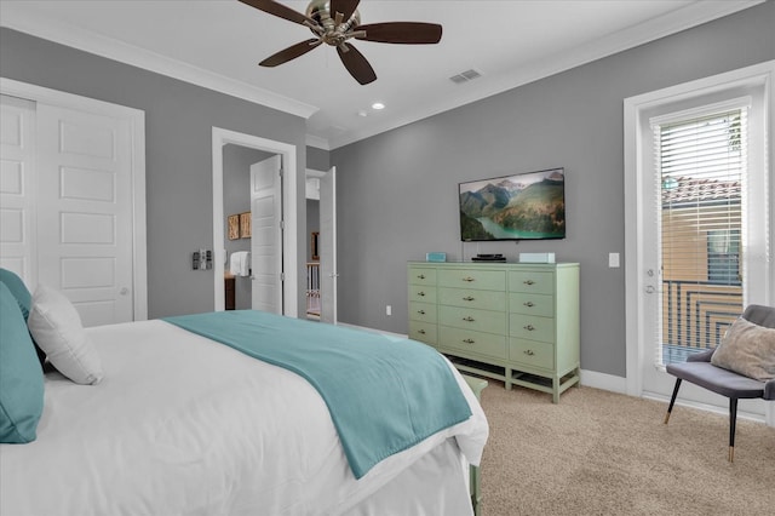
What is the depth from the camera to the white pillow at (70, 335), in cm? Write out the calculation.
Opposite edges: (38, 287), (87, 385)
Actual span across the view ≈ 34.4 cm
Apparent span = √((87 - 38)² + (385 - 287)²) = 110 px
Focal length ≈ 380 px
Depth = focal length × actual span / apparent span = 380 × 34.4 / 110 = 118.8 cm
